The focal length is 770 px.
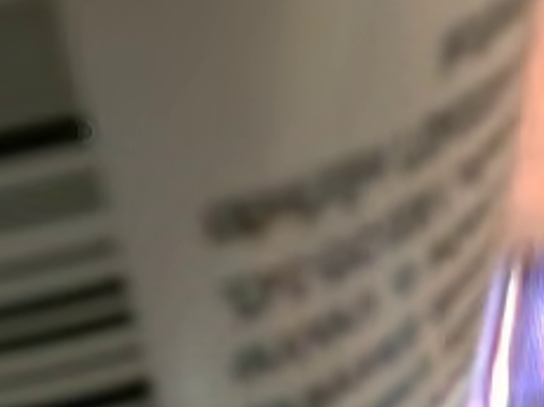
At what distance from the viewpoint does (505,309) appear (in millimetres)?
410

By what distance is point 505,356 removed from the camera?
0.402m

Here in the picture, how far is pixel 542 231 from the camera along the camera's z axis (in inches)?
17.74

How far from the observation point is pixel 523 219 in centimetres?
44.9
